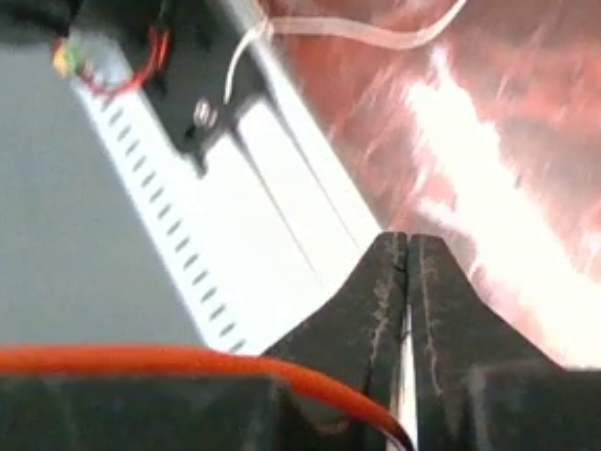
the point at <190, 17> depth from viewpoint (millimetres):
450
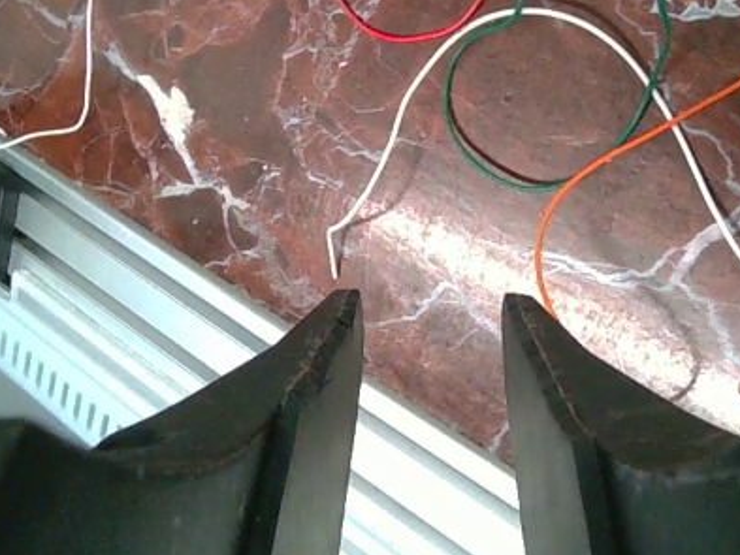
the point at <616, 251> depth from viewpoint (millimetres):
240
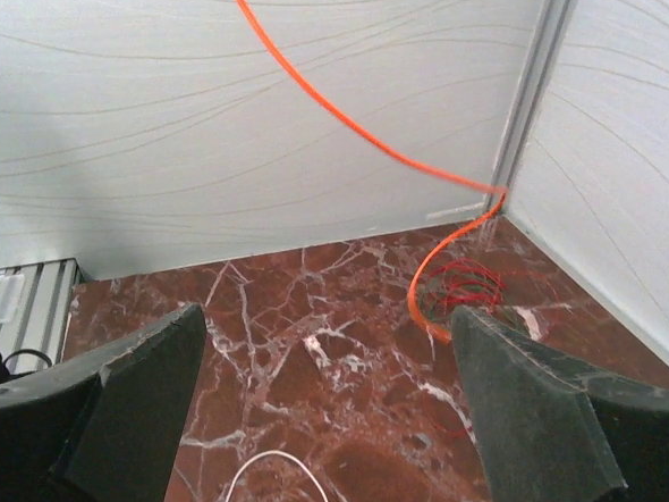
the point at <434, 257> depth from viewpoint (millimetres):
689
